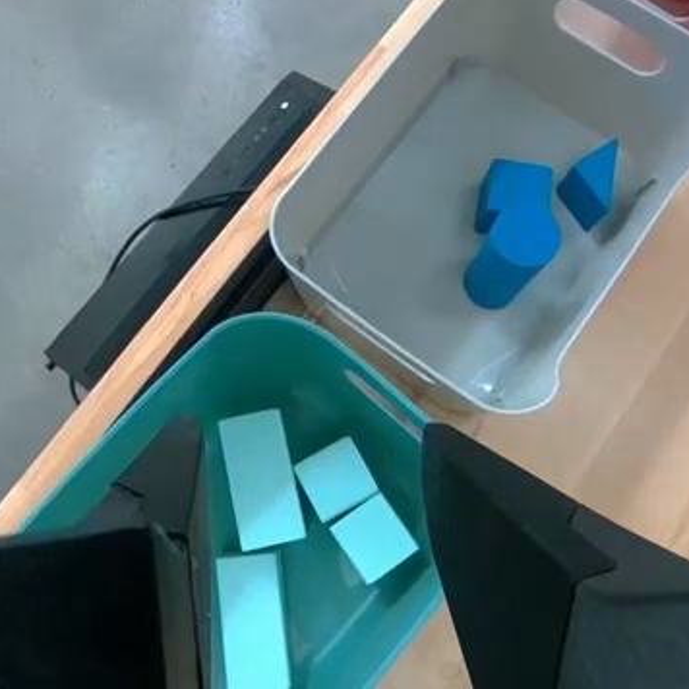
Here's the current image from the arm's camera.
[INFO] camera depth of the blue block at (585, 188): 314 mm
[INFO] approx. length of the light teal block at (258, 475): 59 mm
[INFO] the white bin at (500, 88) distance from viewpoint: 351 mm
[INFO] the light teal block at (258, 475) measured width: 30 mm
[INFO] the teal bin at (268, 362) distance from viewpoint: 291 mm
